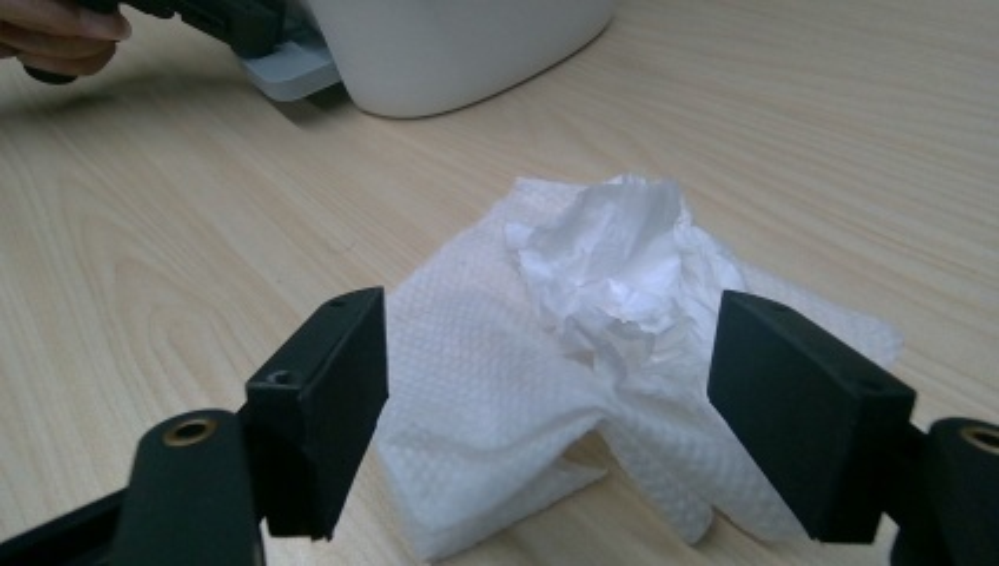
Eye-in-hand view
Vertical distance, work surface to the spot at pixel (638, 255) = 0.8 inches
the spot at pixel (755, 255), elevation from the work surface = 0.0 inches
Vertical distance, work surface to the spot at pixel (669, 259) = 0.7 inches
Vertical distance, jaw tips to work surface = 2.0 inches
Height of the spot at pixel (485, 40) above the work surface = 1.2 inches
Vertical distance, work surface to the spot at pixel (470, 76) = 0.7 inches
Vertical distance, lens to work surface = 5.7 inches
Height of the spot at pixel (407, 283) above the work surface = 0.0 inches
